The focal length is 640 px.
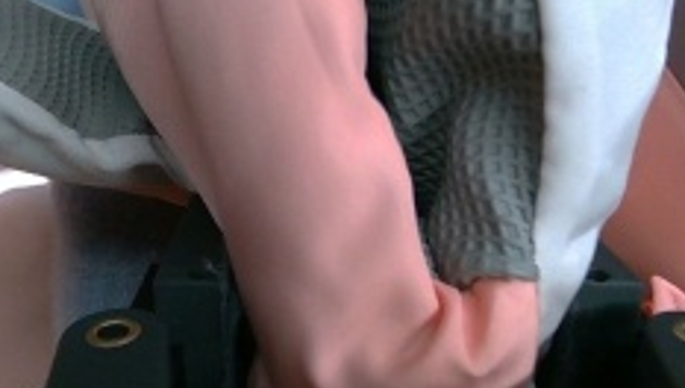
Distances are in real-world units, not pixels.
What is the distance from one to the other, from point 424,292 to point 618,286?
24 mm

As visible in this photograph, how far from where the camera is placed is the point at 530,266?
0.228ft

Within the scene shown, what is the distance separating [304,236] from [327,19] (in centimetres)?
2.2

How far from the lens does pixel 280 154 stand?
64 millimetres

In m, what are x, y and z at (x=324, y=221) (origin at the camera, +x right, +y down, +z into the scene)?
(-0.002, 0.003, 0.065)

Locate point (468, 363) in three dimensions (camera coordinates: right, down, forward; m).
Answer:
(0.013, 0.018, 0.067)

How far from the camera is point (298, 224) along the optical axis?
6.5cm

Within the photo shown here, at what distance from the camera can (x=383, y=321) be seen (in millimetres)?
67

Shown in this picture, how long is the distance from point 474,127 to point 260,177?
0.077 ft

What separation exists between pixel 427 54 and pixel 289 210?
0.074ft

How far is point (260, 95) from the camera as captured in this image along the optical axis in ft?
0.207

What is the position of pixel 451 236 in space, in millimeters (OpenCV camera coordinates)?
(12, 5, 71)

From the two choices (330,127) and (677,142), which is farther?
(677,142)

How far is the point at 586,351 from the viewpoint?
3.02 inches

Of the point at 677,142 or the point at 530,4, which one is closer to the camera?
the point at 530,4

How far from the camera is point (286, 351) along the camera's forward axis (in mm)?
69

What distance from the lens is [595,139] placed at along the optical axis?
0.067 metres

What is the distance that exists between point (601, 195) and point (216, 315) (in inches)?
1.77

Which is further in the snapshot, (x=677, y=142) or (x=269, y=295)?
(x=677, y=142)

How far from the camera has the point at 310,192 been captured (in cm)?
6.4
